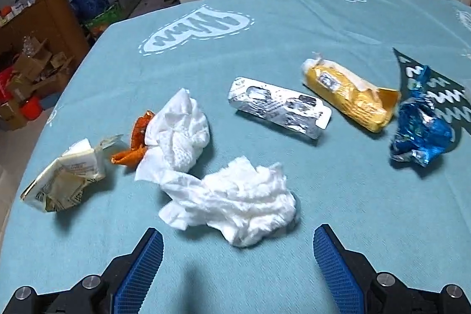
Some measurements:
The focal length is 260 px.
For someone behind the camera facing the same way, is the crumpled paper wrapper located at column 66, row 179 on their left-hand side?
yes
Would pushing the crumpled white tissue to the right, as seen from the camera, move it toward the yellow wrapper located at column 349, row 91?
yes
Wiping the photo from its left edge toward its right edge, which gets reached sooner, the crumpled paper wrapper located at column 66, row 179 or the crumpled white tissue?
the crumpled paper wrapper
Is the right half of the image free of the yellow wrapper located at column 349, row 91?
no
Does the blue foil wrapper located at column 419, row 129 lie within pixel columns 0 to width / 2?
no
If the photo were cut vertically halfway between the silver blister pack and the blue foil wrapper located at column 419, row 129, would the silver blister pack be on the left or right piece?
left
